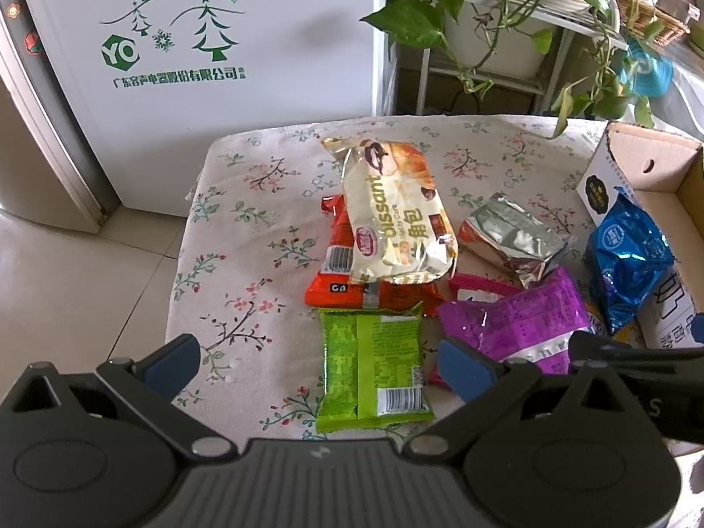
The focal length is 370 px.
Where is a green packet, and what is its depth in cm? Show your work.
Pixel: (372, 352)
Edges: (324, 370), (421, 366)
Apparent size = sqrt((421 - 324)^2 + (370 - 366)^2) = 97 px
Actual size: about 5.9 cm
Distance = focal length * actual size / apparent size = 370 * 5.9 / 97 = 22.5 cm
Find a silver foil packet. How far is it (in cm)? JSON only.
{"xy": [502, 231], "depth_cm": 25.5}
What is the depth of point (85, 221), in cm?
64.1
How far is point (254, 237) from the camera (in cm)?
30.1
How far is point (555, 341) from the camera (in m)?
0.18
